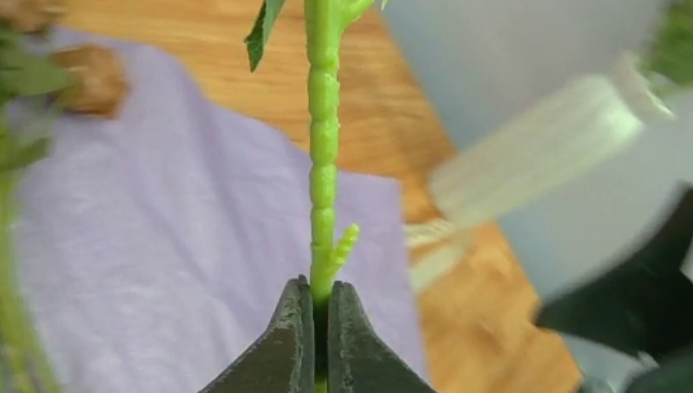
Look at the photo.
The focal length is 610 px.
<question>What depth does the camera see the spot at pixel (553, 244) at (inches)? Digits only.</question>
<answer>31.0</answer>
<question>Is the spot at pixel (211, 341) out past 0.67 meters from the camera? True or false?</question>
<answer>false</answer>
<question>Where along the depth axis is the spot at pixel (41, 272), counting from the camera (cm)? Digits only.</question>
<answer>31.9</answer>
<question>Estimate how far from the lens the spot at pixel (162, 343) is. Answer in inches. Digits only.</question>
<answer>13.8</answer>
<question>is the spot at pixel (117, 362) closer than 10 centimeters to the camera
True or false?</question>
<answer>false</answer>
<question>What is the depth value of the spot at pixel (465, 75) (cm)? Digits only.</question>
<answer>81.7</answer>
